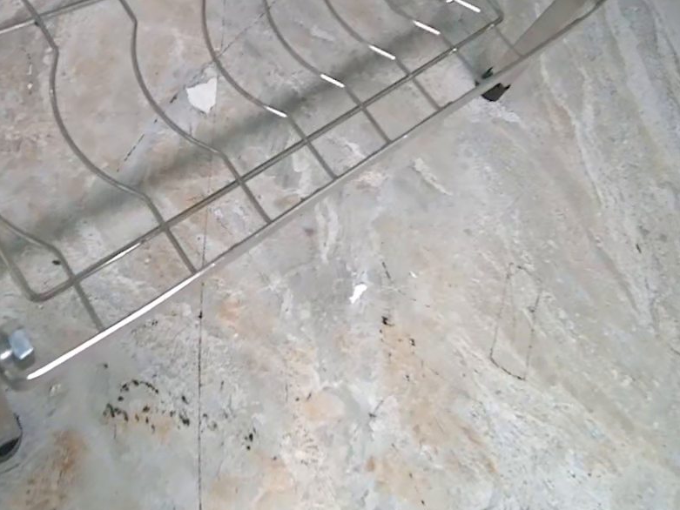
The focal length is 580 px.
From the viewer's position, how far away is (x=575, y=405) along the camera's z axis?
30.2 centimetres

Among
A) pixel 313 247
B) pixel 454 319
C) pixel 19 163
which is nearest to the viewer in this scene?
pixel 19 163

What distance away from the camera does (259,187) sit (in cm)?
26.5

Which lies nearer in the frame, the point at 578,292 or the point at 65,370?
the point at 65,370

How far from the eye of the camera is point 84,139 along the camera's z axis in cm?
23.1

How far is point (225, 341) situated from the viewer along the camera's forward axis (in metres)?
0.231

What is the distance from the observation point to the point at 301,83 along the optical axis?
30.0cm

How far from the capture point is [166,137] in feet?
0.822

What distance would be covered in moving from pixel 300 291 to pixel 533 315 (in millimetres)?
121

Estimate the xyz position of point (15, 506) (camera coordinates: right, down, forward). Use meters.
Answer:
(-0.105, 0.076, 0.176)

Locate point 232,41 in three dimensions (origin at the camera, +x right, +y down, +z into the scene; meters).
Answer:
(-0.056, -0.102, 0.289)

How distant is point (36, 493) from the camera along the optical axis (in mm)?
180

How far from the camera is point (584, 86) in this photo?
1.338 ft

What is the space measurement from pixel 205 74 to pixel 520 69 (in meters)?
0.177

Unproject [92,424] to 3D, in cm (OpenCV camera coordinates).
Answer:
(-8.7, 5.6, 19.6)

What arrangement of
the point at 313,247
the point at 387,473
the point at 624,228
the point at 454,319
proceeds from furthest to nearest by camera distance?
the point at 624,228 → the point at 454,319 → the point at 313,247 → the point at 387,473

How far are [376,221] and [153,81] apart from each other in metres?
0.122

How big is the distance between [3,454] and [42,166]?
10.5 cm

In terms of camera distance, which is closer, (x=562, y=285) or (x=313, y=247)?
(x=313, y=247)

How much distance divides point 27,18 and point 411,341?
0.722 feet

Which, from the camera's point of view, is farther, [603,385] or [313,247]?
[603,385]

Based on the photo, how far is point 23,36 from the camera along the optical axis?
0.234m

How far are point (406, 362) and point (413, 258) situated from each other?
0.157ft
